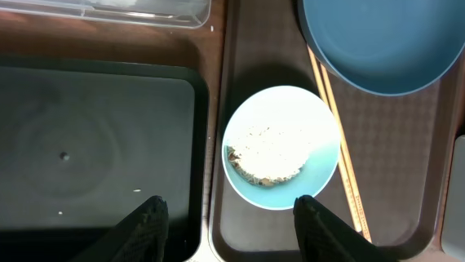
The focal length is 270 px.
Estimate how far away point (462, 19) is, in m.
0.28
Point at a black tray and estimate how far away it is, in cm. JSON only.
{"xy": [113, 114], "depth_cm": 26.3}
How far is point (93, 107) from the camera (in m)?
0.26
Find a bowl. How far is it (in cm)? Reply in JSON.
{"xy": [285, 106], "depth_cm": 27.7}
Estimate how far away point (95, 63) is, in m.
0.25
